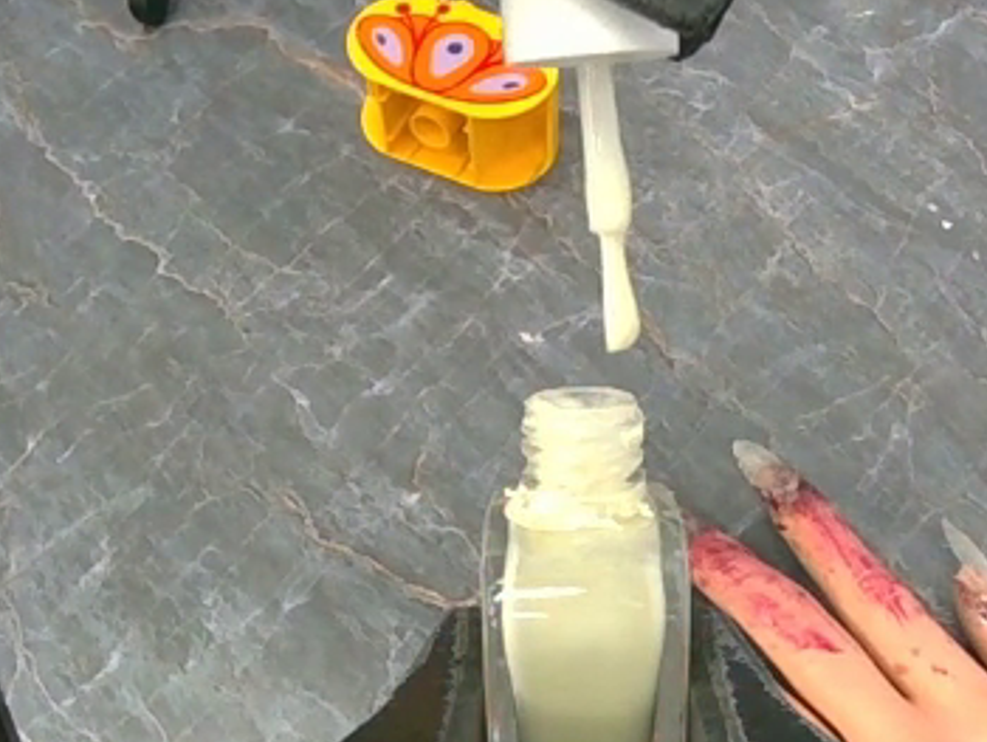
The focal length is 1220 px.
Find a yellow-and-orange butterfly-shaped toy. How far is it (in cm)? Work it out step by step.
Pixel: (461, 108)
Endpoints: (348, 49), (557, 126)
Apparent span = √((557 - 348)² + (126 - 49)²) = 223 px
Real span ≈ 6.3 cm
Depth = focal length × real span / apparent span = 1220 × 6.3 / 223 = 34.5 cm
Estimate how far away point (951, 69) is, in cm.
39.7
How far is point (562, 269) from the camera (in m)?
0.355
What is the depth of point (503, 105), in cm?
34.1
